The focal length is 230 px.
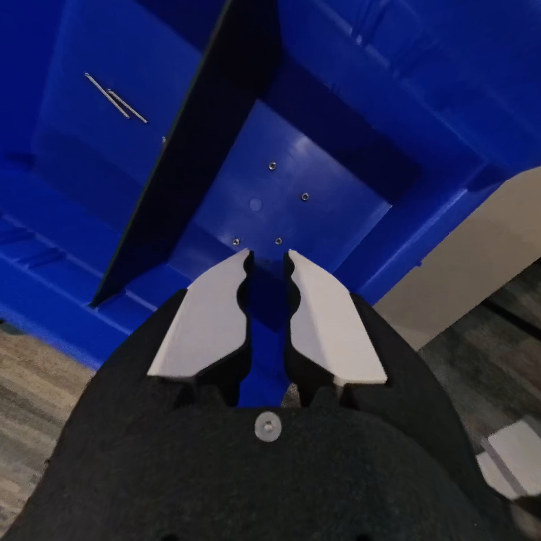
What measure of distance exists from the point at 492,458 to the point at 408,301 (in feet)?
5.585

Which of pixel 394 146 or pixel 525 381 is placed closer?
pixel 394 146

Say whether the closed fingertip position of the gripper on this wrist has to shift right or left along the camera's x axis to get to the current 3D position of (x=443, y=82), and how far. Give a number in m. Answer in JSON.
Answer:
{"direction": "right", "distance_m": 0.074}

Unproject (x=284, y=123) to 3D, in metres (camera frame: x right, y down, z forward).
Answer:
(0.010, -0.105, 0.161)

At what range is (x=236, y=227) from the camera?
7.52 inches

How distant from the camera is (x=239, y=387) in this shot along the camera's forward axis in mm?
159

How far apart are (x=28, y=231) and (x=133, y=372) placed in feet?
0.542

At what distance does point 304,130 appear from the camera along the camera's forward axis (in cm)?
16.1

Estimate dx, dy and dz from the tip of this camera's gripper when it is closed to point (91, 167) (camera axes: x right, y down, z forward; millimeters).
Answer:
(-145, -74, 42)

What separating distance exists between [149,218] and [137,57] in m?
0.120

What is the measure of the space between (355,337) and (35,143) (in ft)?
0.893

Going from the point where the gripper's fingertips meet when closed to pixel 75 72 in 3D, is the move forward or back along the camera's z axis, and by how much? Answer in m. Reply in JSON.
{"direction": "forward", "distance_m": 0.019}

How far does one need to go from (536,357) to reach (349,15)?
5.238 ft

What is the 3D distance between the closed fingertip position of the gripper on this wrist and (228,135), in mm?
87

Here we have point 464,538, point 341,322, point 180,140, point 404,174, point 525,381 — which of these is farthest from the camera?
point 525,381

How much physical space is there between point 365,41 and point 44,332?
8.35 inches

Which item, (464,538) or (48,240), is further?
(48,240)

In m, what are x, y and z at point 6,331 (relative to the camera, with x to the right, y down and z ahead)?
(-1.490, 0.344, 1.279)

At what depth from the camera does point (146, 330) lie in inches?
2.97

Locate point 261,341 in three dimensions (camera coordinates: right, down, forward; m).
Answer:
(-0.008, 0.065, 0.206)

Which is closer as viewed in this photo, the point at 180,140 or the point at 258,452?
the point at 258,452

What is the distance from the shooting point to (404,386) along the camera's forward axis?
6.2cm

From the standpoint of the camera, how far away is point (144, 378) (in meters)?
0.062

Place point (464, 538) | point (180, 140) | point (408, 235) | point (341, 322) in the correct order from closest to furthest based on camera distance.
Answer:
point (464, 538) < point (341, 322) < point (180, 140) < point (408, 235)

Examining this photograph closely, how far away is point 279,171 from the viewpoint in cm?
17.3

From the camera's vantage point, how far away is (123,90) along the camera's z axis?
0.164m

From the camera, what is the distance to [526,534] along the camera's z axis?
13.0 cm
